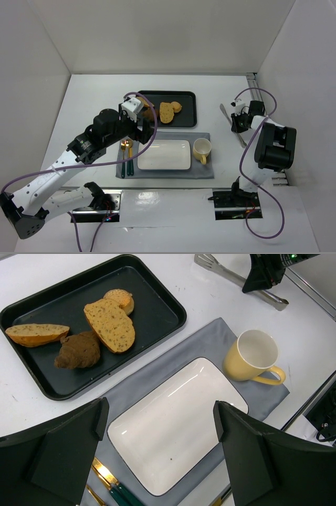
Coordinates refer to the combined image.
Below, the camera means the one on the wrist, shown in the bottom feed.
The dark brown croissant seen at (79, 349) measures 7.0cm across.
Straight-line distance, the bread seen at (36, 333) to the grey mat seen at (220, 333): 38.4cm.
In reality, the larger pale slice seen at (110, 325) is 7.5cm wide.
